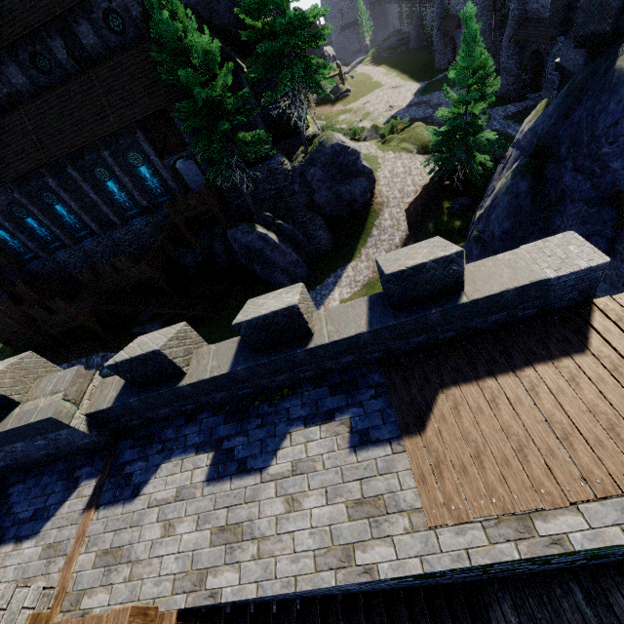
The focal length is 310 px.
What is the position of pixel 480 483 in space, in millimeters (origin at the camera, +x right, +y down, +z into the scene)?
(2514, 2558, 4664)

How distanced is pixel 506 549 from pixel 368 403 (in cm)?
283

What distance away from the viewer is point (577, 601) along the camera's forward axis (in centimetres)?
545

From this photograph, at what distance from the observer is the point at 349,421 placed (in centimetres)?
605

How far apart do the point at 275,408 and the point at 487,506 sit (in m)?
4.13

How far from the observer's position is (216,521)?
5.64m

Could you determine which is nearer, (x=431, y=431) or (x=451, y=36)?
(x=431, y=431)

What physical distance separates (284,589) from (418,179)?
91.8 ft

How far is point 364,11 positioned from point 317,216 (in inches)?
2882

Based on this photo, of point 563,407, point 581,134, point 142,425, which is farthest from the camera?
point 581,134

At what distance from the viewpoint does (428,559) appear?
4320 millimetres

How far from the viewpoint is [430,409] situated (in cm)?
566

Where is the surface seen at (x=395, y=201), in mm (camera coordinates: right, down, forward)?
(6868, -9117, 25703)

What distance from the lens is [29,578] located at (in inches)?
242

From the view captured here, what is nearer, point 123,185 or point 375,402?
point 375,402

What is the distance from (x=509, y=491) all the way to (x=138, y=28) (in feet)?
97.9

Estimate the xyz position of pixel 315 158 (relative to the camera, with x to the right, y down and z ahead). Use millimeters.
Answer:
(233, -10497, 21328)

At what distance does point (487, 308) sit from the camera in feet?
19.1

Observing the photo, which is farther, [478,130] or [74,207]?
[74,207]

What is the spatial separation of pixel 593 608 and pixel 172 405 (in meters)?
8.78

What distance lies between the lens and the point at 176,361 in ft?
22.0

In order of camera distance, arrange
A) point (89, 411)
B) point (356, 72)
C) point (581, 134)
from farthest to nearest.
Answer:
1. point (356, 72)
2. point (581, 134)
3. point (89, 411)

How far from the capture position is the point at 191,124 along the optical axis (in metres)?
17.5
